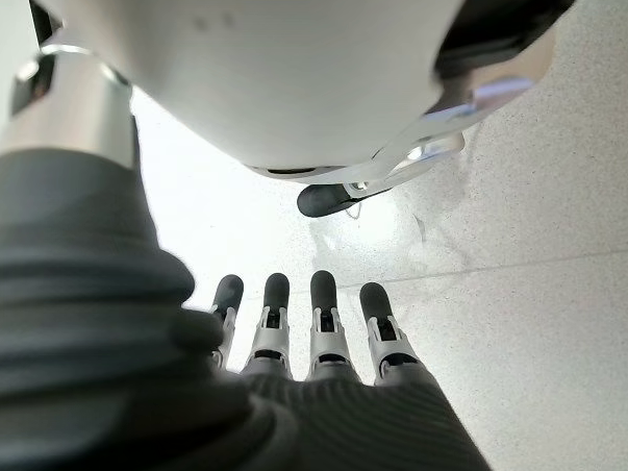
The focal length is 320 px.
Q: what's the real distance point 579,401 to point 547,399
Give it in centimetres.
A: 4cm
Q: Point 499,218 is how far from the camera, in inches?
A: 18in
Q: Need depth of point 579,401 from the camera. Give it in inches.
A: 18in
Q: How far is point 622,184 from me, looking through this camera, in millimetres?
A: 444mm
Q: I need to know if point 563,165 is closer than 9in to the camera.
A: no
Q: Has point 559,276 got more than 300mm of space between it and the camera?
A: yes
